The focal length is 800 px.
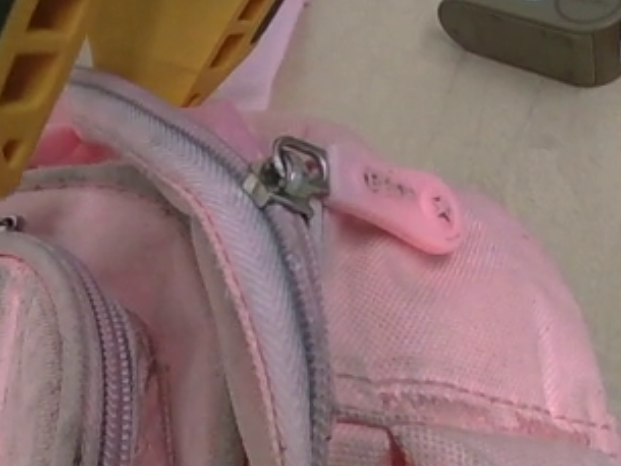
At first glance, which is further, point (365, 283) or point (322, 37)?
point (322, 37)

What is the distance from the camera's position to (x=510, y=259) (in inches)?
5.23

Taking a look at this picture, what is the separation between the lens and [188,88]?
0.178 m

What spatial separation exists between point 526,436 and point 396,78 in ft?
0.691

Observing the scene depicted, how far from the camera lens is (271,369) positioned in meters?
0.090

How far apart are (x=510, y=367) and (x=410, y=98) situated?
19.2 cm

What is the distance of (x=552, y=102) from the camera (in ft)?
0.893

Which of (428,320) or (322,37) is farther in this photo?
(322,37)

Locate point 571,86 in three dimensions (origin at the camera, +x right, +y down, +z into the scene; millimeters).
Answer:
(89, -50, 273)

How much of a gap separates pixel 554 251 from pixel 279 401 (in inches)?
6.97

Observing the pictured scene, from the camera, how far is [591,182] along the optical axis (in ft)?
0.829

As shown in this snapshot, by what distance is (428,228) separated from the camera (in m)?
0.124

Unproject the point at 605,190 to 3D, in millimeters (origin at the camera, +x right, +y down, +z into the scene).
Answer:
(92, -13, 250)

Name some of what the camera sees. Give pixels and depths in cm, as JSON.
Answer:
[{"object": "stapler", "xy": [542, 7], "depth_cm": 26.0}]

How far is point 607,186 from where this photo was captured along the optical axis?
25.0cm

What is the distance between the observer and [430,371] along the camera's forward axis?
4.28 inches

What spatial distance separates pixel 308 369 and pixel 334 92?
9.05 inches
